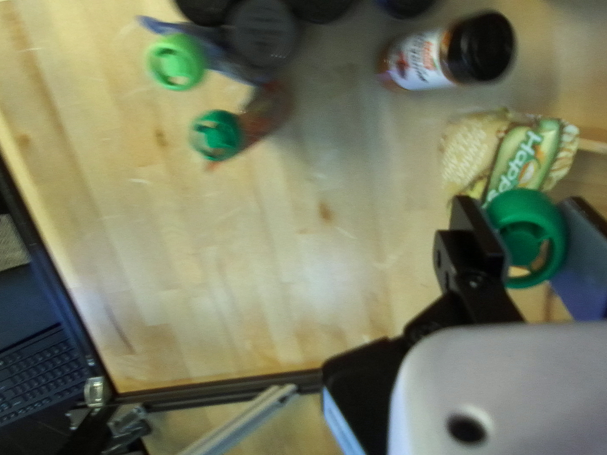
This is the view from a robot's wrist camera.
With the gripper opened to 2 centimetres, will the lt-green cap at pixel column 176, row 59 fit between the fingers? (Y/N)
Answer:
N
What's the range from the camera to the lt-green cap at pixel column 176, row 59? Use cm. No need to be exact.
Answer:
Roughly 25 centimetres.
